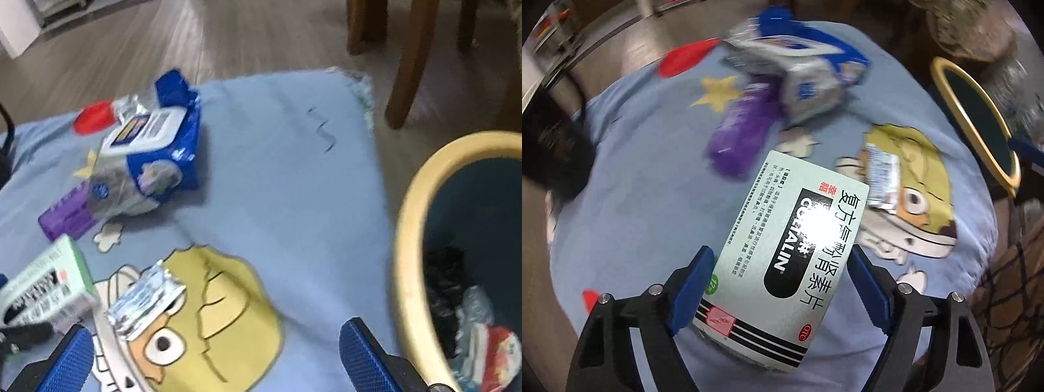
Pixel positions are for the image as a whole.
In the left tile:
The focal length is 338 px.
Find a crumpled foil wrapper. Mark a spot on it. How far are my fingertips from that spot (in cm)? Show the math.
Where the fingertips would meet: at (221, 328), depth ≈ 12.9 cm
Crumpled foil wrapper: at (142, 304), depth ≈ 23.5 cm
Forward = object depth − fingertip depth = 23.5 − 12.9 = 10.6 cm
Right of the fingertips ≈ -5.5 cm
Down from the fingertips ≈ 1.3 cm
Distance = √(forward² + right² + down²) = √(10.6² + (-5.5)² + 1.3²) = 12.0 cm
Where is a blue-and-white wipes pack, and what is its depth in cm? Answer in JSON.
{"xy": [152, 147], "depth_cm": 24.6}
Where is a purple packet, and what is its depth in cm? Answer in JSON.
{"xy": [69, 214], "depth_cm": 27.7}
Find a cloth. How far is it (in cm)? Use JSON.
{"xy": [272, 137], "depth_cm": 28.7}
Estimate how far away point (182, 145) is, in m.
0.24
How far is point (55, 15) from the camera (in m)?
1.80
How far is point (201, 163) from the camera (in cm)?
29.3
